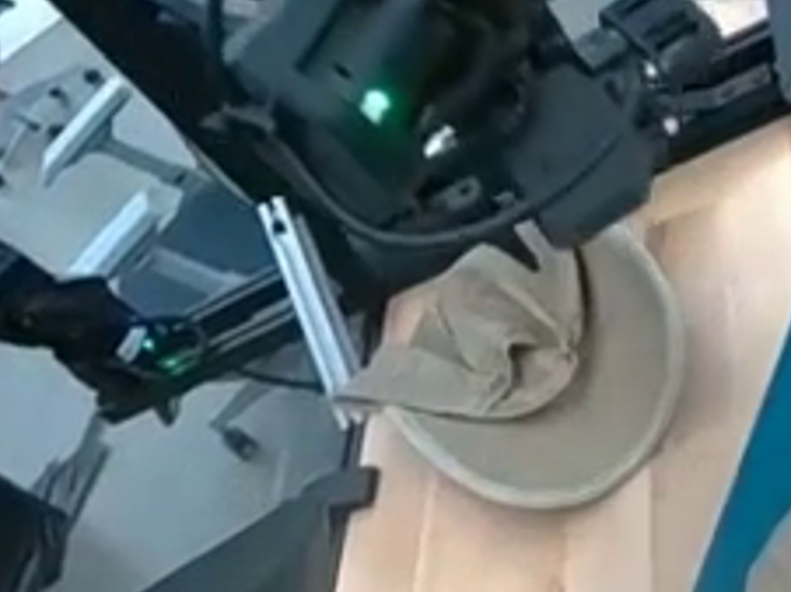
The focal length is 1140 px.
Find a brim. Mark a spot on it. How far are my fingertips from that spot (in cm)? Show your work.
Where the fingertips would meet: at (614, 553), depth ~ 10.9 cm
Brim: at (540, 460), depth ~ 57.9 cm
Forward = object depth - fingertip depth = 57.9 - 10.9 = 47.0 cm
Right of the fingertips ~ 0.8 cm
Down from the fingertips ~ 3.3 cm
Straight-line distance = sqrt(forward**2 + right**2 + down**2) = sqrt(47.0**2 + 0.8**2 + 3.3**2) = 47.1 cm
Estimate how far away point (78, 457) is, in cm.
289.2
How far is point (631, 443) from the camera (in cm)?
55.5
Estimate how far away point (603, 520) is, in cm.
54.6
